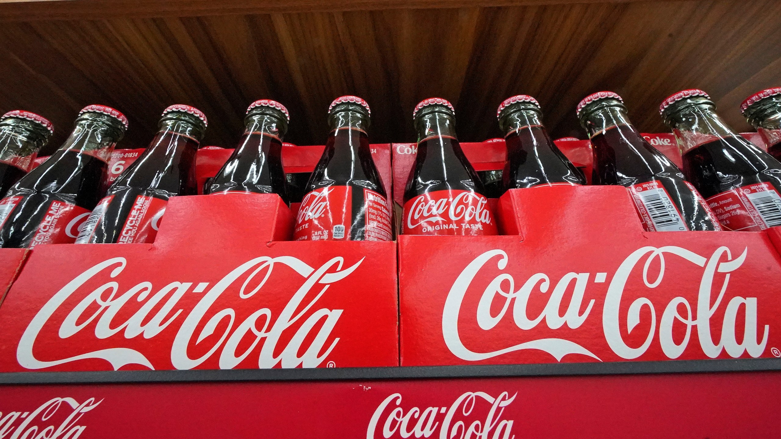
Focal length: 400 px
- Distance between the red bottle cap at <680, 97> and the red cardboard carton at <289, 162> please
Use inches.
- 11.4 in
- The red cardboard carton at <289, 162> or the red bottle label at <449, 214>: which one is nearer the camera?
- the red bottle label
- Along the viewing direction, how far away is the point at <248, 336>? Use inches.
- 6.4 in
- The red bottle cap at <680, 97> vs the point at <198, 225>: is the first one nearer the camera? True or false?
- false
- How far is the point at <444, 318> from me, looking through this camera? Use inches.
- 6.5 in
